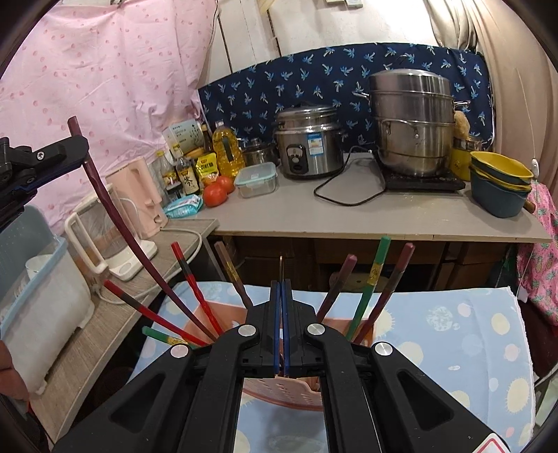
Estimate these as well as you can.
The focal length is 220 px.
How far away does the spot at column 117, row 200 sit from the point where this was shot?
Options: 28.9 inches | 48.4 inches | 10.3 inches | 17.3 inches
17.3 inches
What's the camera's distance to the blue dotted cloth at column 453, row 334?
Options: 9.1 inches | 19.4 inches
9.1 inches
Depth check: which is nearer the camera, the basket at column 276, row 390 or the spot at column 220, row 285?
Options: the spot at column 220, row 285 | the basket at column 276, row 390
the basket at column 276, row 390
In terms of depth, which comes first from the camera: the spot at column 209, row 220 or the spot at column 168, row 316?
Options: the spot at column 168, row 316 | the spot at column 209, row 220
the spot at column 168, row 316
Next, the distance between the basket at column 276, row 390 and the blue dotted cloth at column 453, row 334.
Options: 11.1 inches | 18.6 inches
11.1 inches
